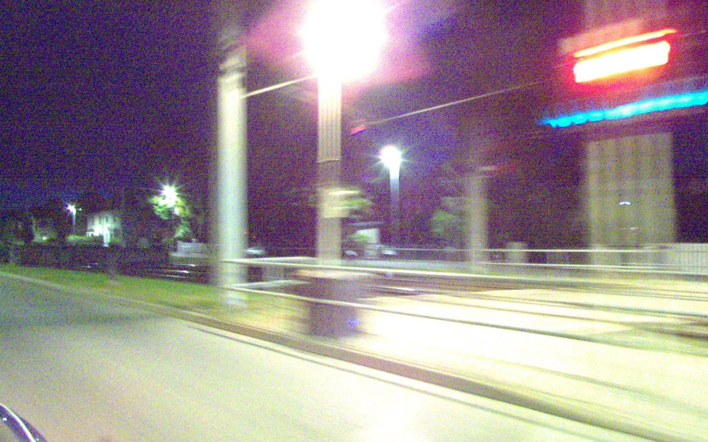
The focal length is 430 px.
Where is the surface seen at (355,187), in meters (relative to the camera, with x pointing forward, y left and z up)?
(29.83, -0.13, 2.25)

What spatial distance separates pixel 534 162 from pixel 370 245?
1258cm

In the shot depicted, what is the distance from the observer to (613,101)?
12.1 feet

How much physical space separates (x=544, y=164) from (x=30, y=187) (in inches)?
1375

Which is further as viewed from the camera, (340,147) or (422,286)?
(340,147)

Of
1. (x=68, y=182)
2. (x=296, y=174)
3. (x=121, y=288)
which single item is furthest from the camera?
(x=68, y=182)

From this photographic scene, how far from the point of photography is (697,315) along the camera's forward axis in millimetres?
6411

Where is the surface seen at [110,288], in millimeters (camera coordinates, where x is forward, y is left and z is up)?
(11804, 6565, -1791)

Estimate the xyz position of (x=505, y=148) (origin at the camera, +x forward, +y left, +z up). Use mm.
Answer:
(21484, -7735, 3565)

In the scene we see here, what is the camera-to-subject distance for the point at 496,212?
21.0 m

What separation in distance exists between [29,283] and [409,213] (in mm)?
33862

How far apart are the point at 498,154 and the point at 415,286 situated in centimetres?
1224

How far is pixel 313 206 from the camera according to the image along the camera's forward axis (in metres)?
31.4

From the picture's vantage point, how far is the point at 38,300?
1053 cm

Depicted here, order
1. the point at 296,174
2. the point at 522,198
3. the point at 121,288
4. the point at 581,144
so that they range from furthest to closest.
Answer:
the point at 581,144, the point at 296,174, the point at 522,198, the point at 121,288

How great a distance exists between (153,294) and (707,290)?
12.9m

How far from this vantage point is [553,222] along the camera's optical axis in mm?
18961

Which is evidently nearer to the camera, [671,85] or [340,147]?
[671,85]

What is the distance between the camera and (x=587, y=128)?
1263 centimetres

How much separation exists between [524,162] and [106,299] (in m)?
17.9

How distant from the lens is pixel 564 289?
10158 millimetres

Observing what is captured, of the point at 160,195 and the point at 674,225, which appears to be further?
the point at 160,195

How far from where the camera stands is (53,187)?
3311cm
